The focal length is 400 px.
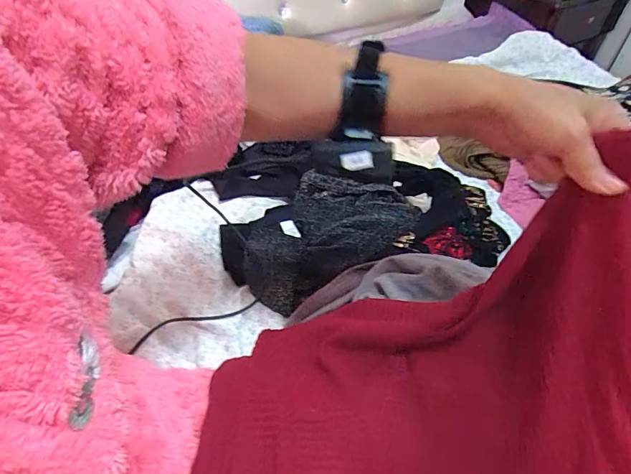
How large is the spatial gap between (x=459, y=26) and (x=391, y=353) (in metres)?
1.221

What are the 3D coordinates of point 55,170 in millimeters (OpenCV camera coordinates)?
(-135, -35, 209)

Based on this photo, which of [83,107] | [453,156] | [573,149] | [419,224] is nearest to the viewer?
[83,107]

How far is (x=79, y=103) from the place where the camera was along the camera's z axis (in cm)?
22.3

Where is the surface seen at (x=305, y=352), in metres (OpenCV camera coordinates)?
(-0.012, 0.132, 0.455)

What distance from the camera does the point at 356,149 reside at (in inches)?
13.22

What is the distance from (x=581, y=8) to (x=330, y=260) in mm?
1194

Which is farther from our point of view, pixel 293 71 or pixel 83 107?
pixel 293 71

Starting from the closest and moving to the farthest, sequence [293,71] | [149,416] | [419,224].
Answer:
[293,71], [149,416], [419,224]

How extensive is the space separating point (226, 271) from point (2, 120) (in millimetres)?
467

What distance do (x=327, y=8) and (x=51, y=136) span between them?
1.232 m

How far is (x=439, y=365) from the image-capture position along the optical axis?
40.4 centimetres

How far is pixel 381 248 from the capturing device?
57.8 cm

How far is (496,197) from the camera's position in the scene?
77.9cm

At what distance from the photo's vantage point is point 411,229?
0.610 metres

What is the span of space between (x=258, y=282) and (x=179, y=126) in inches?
14.65

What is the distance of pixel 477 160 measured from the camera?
820 millimetres

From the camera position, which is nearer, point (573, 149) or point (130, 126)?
point (130, 126)

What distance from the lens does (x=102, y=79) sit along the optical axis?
0.230 m

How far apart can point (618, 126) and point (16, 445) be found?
41.1 cm

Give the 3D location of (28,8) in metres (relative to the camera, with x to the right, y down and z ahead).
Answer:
(-0.142, -0.113, 0.198)

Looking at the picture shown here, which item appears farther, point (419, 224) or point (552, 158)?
point (419, 224)

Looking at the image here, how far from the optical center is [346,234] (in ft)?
1.953
